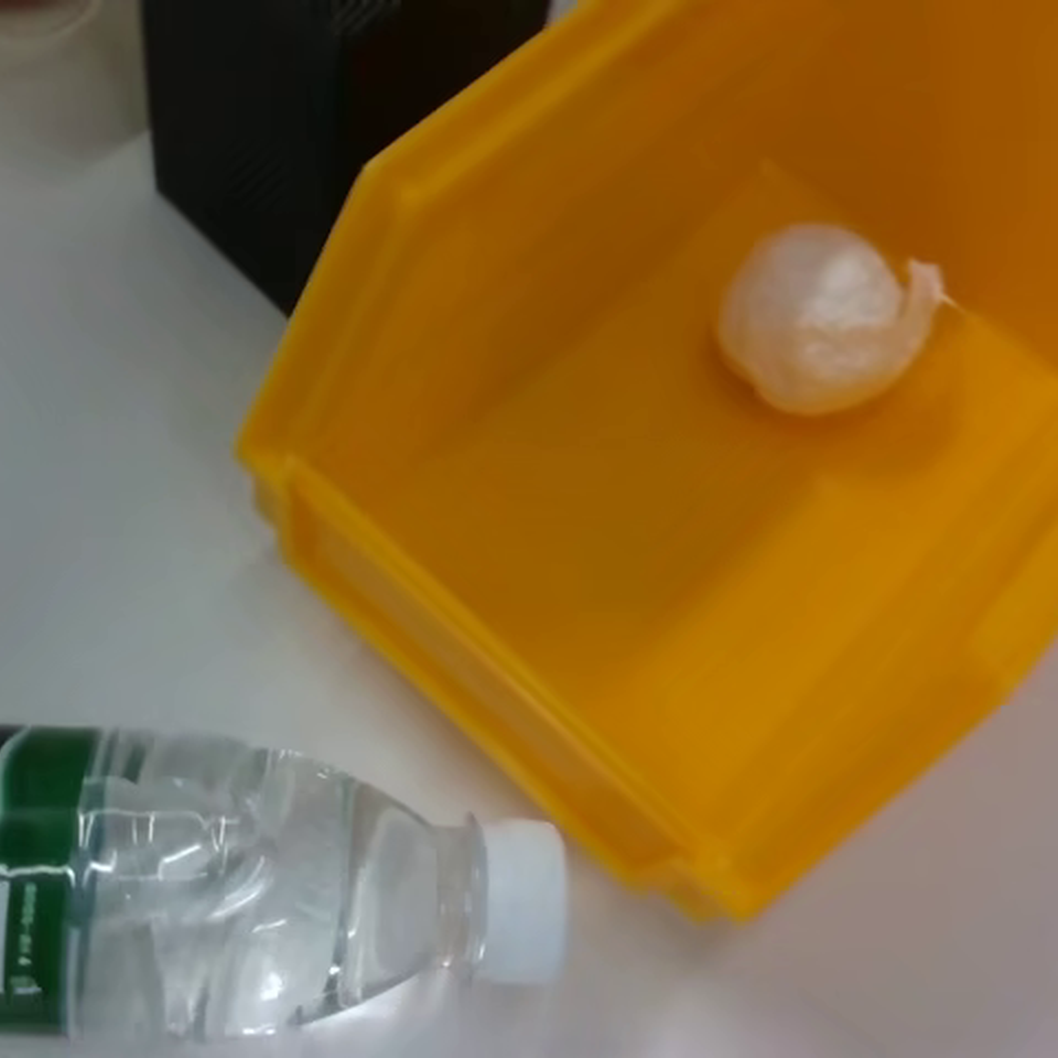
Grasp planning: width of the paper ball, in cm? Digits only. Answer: 5.0
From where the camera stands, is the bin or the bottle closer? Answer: bottle
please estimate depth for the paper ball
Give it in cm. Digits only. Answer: 33.6
